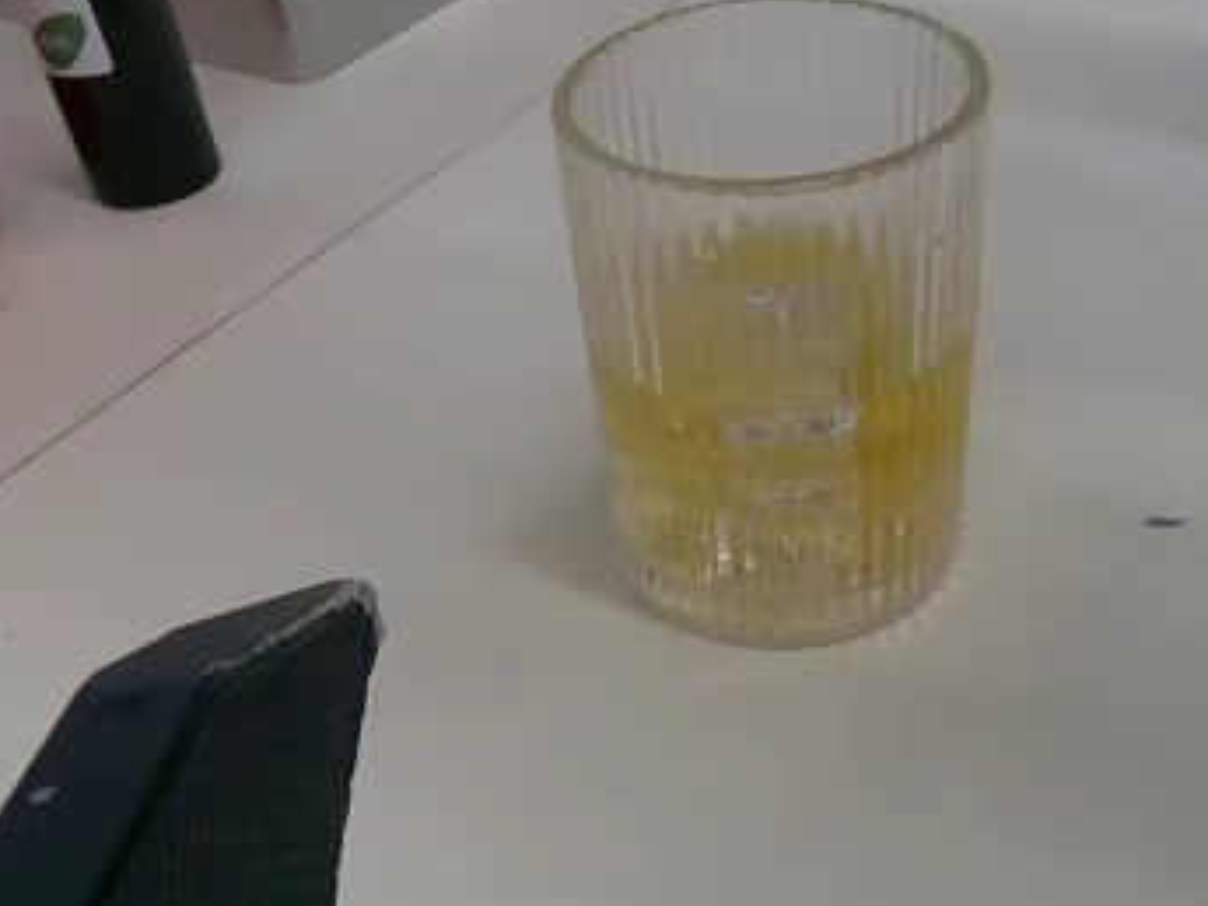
the juice near [782, 428] broader than 3.8 inches
No.

How far off is the juice near [782, 428] from whoever took this picture in inches? Digits only.
8.4

